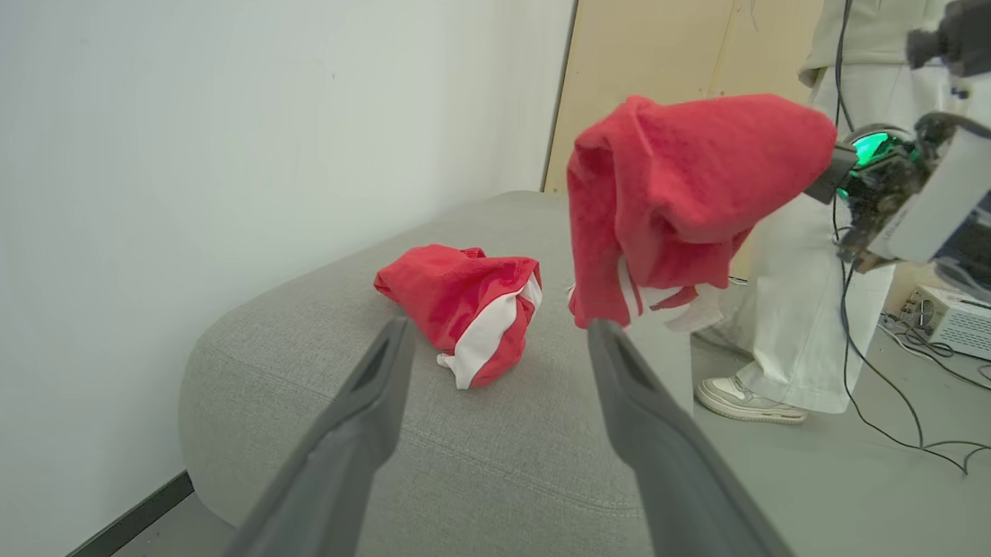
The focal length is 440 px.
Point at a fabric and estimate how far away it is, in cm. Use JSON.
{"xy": [469, 294], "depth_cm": 41.1}
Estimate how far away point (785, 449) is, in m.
0.905
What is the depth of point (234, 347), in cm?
44.5
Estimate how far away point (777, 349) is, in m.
0.890
